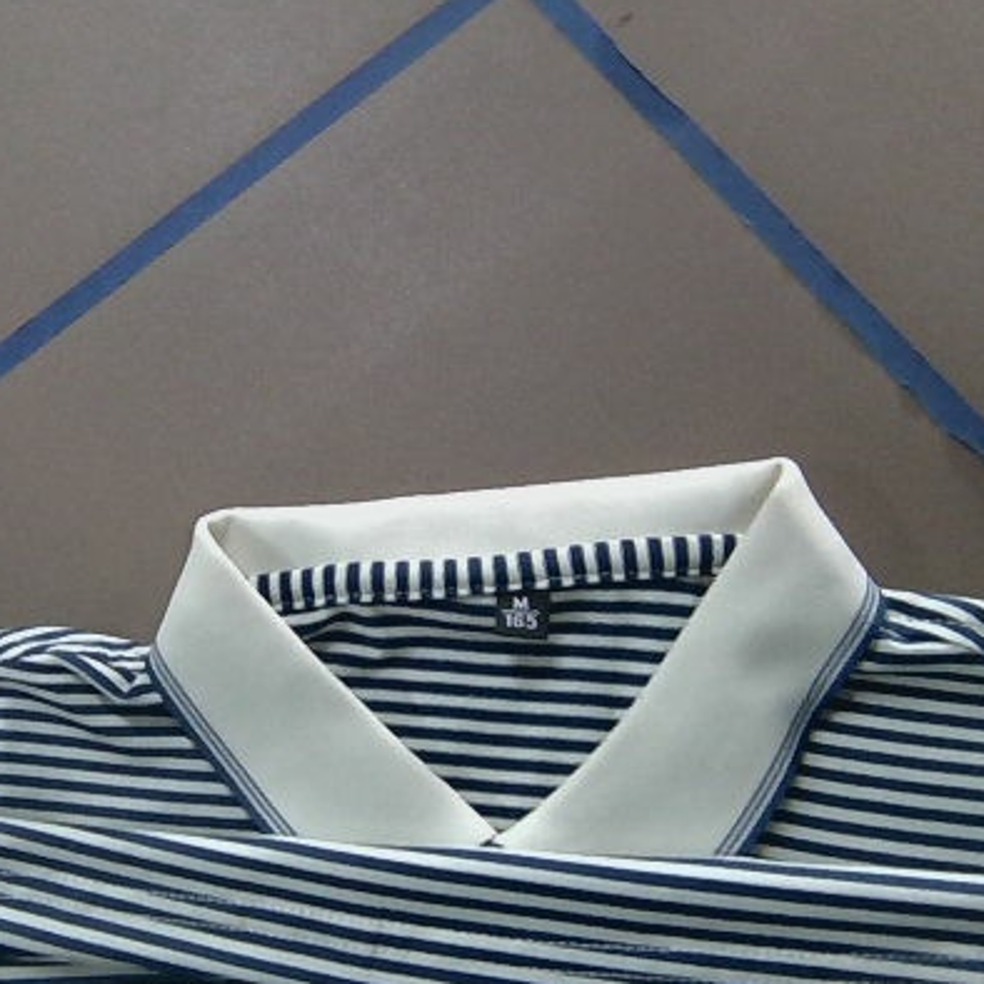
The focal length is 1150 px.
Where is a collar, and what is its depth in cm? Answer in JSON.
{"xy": [683, 780], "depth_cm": 29.1}
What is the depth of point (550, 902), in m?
0.28
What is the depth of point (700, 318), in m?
0.33
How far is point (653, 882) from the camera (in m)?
0.28
